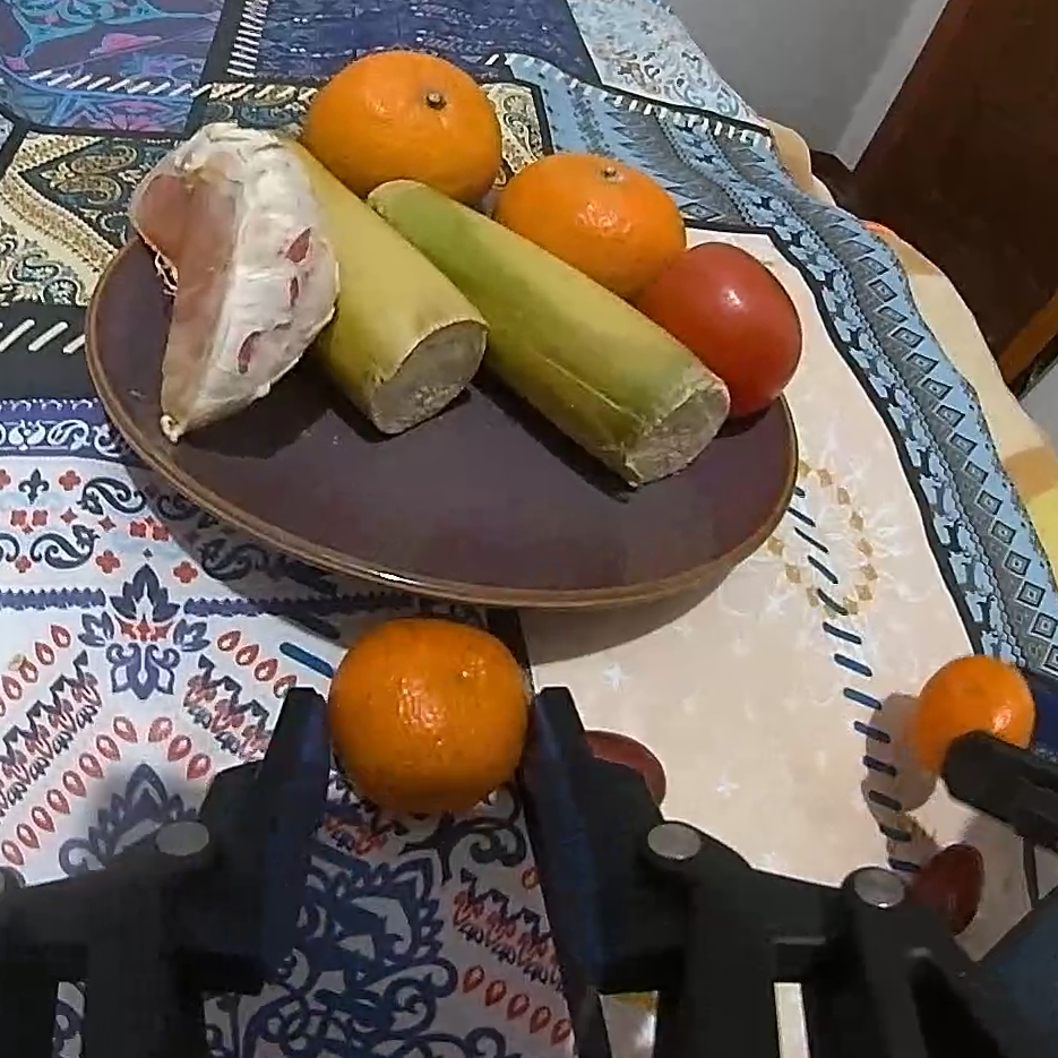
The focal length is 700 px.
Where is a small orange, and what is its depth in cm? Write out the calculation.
Pixel: (428, 698)
Opposite edges: (328, 716), (527, 716)
Size in the image = 527 − 328 = 199 px
Physical size ≈ 3.4 cm
Distance from the camera = focal length × physical size ÷ size in the image = 700 × 3.4 ÷ 199 = 12.0 cm
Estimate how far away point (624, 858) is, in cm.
7.7
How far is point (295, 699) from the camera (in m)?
0.114
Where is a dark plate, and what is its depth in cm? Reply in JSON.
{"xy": [478, 504], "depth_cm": 15.4}
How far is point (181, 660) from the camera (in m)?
0.132
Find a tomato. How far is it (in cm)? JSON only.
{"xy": [716, 300], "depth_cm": 16.1}
